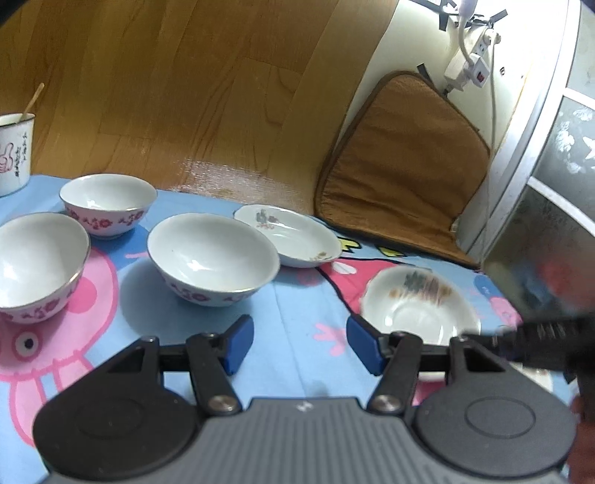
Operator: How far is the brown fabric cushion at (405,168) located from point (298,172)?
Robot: 19.4 cm
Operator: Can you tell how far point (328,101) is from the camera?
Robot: 37.0 cm
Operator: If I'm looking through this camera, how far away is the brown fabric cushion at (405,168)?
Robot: 45.4 cm
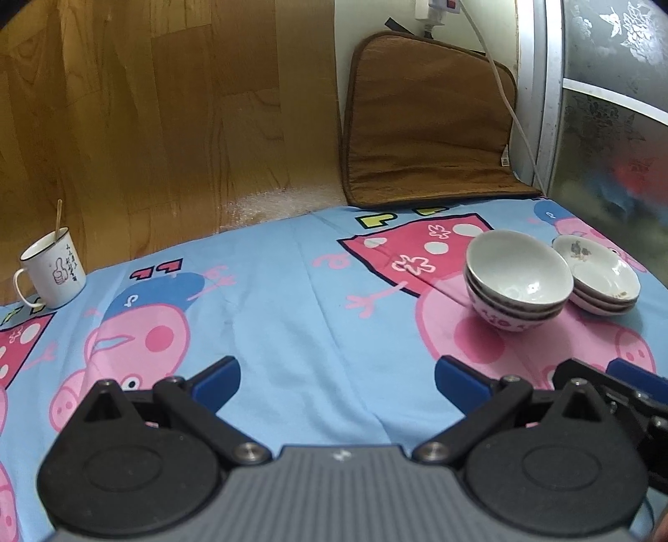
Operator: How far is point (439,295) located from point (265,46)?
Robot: 40.4 cm
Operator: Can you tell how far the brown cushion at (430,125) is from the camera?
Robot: 47.2 cm
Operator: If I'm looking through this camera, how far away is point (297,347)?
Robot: 23.5 cm
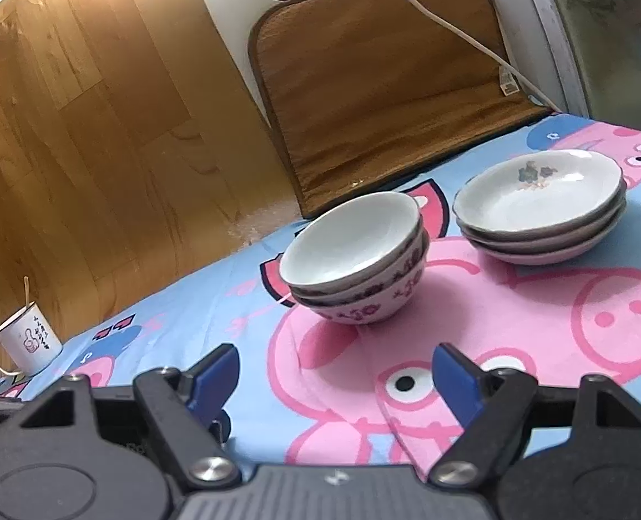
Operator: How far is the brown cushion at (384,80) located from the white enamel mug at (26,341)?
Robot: 63.6 cm
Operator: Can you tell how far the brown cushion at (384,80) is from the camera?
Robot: 53.6 cm
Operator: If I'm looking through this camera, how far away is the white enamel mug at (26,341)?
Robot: 48.5 cm
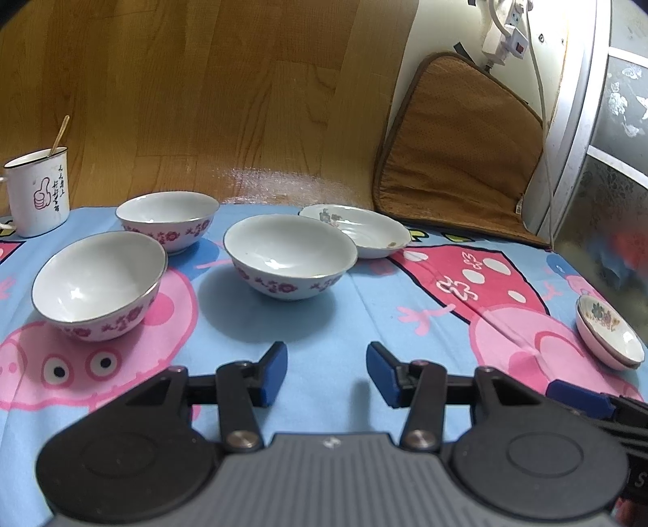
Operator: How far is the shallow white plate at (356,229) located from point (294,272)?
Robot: 13.3 cm
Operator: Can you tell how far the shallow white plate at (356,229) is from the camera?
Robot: 34.0 cm
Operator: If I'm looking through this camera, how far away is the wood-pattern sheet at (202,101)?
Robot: 31.9 cm
